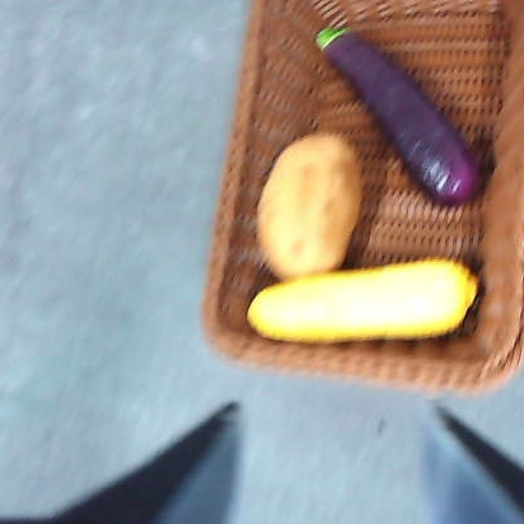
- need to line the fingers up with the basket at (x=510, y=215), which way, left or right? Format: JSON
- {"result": "right"}
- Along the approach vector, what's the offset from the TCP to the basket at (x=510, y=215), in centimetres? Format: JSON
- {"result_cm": 19.8}
